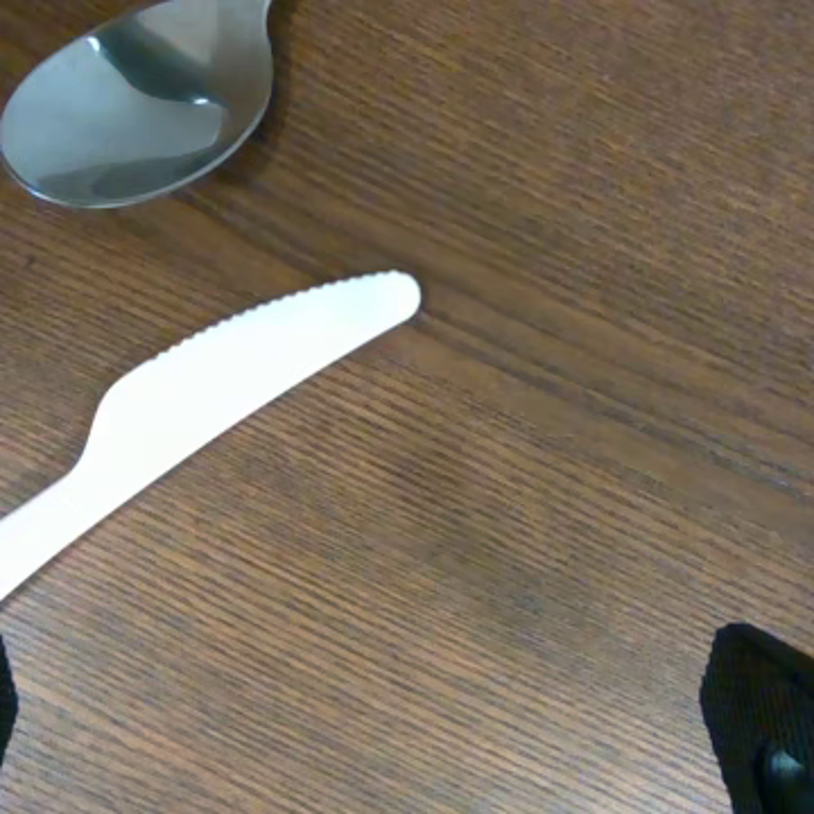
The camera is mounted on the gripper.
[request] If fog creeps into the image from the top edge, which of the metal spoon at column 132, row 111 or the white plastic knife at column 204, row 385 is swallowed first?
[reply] The metal spoon.
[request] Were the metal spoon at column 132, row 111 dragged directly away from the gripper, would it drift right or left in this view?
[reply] Left.
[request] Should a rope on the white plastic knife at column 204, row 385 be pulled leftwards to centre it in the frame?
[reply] No.
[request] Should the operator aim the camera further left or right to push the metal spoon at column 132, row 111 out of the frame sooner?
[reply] Right.
